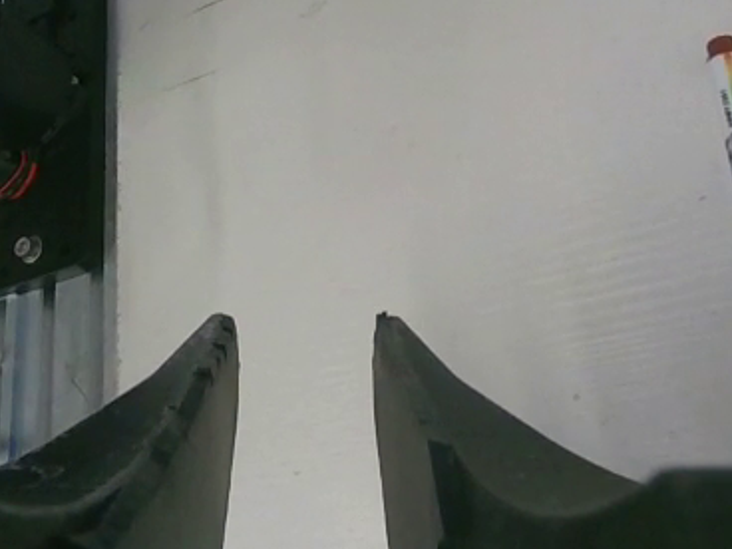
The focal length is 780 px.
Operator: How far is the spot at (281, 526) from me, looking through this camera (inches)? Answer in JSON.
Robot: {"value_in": 11.0}
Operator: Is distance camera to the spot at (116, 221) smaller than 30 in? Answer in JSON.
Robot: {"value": true}
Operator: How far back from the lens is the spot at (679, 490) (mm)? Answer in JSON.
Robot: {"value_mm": 36}
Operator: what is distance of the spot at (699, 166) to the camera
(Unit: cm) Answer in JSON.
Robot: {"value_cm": 26.0}
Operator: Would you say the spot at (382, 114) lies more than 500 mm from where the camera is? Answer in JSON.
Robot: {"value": false}
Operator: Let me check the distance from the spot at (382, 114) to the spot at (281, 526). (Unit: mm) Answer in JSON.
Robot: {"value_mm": 164}
